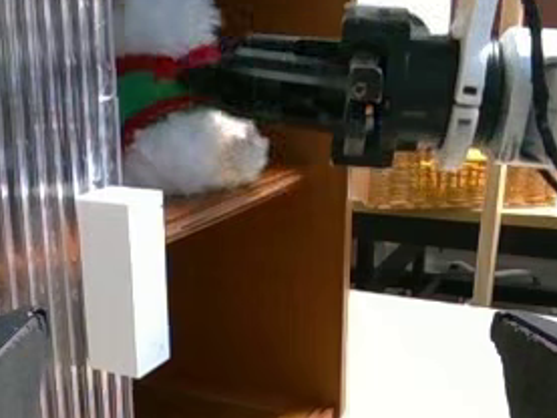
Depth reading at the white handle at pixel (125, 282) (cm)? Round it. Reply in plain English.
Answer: The white handle at pixel (125, 282) sits about 25 cm away.
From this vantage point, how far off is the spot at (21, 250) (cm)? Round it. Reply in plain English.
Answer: The depth is 23 cm.
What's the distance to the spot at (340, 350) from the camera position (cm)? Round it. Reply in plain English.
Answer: Looks like 51 cm.
